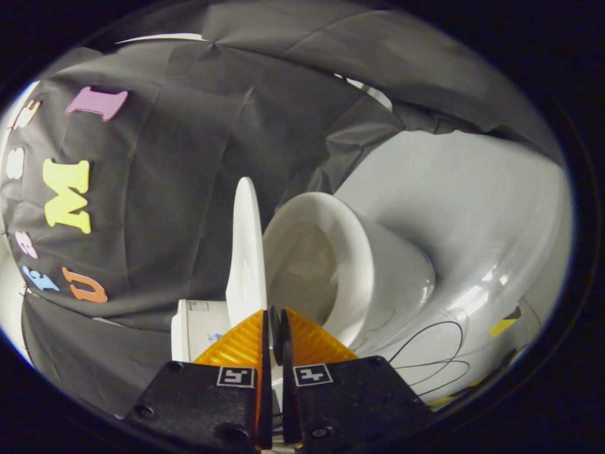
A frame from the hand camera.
Where in the image do you see the cloth wall, and how far from the camera (in cm)? Return JSON. Answer: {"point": [167, 189], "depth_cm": 75.3}
